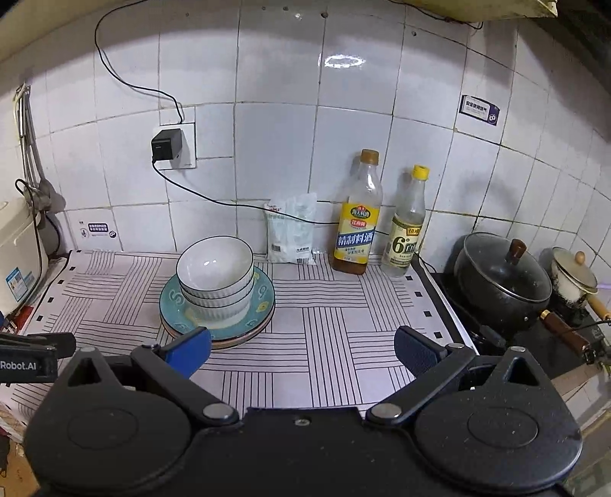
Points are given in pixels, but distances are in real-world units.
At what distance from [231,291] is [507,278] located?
529mm

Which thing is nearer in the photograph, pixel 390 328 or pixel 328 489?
pixel 328 489

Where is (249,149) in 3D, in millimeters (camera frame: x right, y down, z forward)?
(-99, -216, 503)

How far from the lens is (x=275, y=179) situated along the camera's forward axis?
1.788 feet

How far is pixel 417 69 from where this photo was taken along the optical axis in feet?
1.373

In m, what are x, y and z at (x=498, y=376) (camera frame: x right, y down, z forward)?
(0.056, 0.032, 0.062)

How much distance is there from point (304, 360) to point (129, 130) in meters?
0.536

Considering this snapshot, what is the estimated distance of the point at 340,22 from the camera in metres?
0.362

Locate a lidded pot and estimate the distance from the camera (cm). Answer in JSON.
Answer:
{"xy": [504, 283], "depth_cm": 47.1}

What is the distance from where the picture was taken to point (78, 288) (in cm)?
48.2

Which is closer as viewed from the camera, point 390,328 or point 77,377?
point 77,377

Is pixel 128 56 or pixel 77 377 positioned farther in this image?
pixel 128 56

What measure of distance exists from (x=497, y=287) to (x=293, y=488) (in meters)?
0.566

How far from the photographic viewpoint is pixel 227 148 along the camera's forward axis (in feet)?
1.627

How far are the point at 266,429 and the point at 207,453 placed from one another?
0.014m

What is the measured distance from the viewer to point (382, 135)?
1.655 ft

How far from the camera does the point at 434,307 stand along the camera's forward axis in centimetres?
53.8

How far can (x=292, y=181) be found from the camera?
55.3cm
